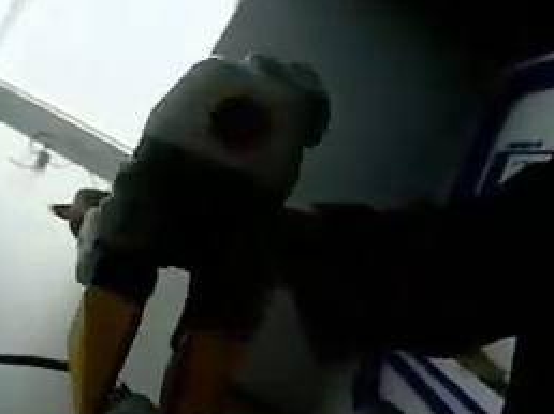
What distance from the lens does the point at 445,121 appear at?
2.510 metres

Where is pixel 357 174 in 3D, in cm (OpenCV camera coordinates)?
(44.7, -17.5, 246.6)

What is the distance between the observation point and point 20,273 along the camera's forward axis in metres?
0.501

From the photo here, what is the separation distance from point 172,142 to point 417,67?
255.9cm

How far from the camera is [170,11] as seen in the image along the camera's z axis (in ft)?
7.823

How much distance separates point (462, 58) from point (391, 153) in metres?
0.779

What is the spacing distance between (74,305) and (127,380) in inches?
6.04

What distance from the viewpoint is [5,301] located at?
1.353ft

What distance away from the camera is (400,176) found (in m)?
2.497

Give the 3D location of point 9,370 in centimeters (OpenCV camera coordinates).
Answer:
(-21.7, 13.9, 31.4)

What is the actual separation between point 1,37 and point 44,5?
33.8 centimetres

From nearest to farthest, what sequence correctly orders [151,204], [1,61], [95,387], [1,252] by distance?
[95,387] < [151,204] < [1,252] < [1,61]

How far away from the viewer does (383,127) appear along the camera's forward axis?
97.07 inches

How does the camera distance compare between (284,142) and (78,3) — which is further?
(78,3)

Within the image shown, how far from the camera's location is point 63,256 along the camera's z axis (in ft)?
2.174

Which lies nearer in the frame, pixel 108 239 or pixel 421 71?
pixel 108 239

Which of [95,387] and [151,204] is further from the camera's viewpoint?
[151,204]

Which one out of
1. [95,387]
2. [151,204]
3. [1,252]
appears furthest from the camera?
[1,252]

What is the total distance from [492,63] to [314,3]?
1.173 m

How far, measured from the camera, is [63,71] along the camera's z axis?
2331 millimetres

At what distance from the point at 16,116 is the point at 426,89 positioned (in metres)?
2.363

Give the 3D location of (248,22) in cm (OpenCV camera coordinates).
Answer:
(-10.5, -100.1, 235.2)

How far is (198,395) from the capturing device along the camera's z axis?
14.6cm
